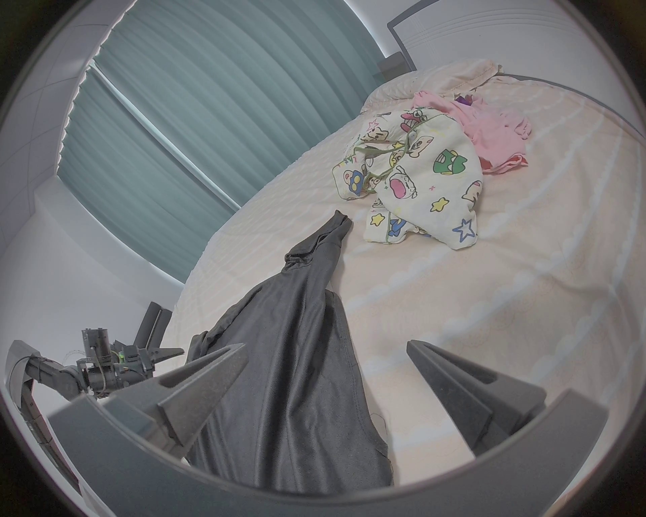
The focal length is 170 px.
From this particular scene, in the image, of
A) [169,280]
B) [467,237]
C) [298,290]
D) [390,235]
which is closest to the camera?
[467,237]

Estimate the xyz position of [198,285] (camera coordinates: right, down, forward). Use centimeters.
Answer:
(-60.8, 12.9, 74.1)

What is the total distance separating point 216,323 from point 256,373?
0.208 metres

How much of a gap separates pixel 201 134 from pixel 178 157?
28.9cm

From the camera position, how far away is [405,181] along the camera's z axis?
0.221m

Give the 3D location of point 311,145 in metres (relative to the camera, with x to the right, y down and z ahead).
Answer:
(-0.090, -0.929, 1.284)

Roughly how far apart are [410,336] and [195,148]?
179.4 centimetres

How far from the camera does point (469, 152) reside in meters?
0.170

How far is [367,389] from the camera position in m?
0.145

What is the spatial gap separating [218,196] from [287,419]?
1.733 meters

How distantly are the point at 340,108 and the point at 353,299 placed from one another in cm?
152.0

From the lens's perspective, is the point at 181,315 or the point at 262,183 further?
the point at 262,183

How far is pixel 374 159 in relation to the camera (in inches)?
10.26

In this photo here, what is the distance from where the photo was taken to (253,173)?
136.5 cm

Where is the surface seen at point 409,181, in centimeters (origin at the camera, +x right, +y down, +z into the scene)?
(12.3, -10.8, 21.9)

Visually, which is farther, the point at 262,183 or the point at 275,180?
the point at 262,183

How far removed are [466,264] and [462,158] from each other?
147mm

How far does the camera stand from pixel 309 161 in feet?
2.601

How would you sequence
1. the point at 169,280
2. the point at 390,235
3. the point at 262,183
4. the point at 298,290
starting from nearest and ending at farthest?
the point at 390,235 → the point at 298,290 → the point at 262,183 → the point at 169,280

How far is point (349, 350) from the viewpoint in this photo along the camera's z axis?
0.177 metres

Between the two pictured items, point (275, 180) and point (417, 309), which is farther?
point (275, 180)

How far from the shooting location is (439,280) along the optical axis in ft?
0.534

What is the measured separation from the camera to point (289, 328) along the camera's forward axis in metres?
0.227
